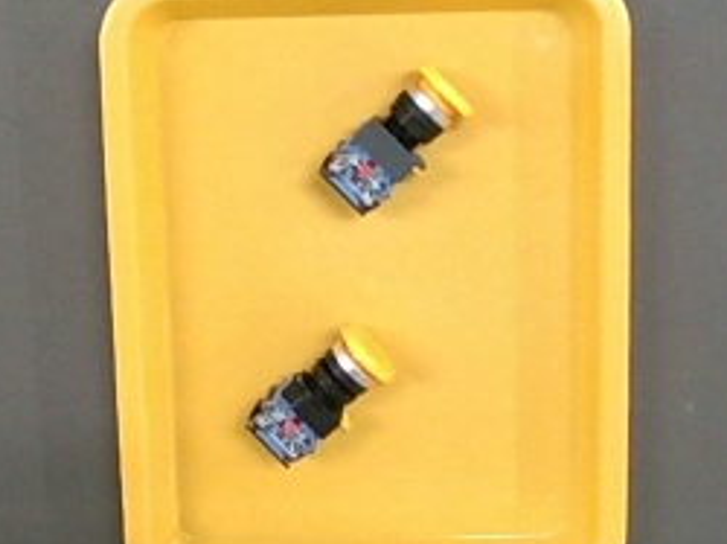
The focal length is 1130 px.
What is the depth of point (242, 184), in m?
0.598
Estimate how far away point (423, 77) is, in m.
0.567
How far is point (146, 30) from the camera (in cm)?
57.4
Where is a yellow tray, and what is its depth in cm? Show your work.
Position in the image: (466, 481)
Edges: (114, 288), (626, 279)
Size in the image = √((626 - 114)² + (288 - 279)²) = 512 px
True size ≈ 26.5 cm
Depth = focal length · true size / size in the image = 1130 · 26.5 / 512 = 58.5 cm
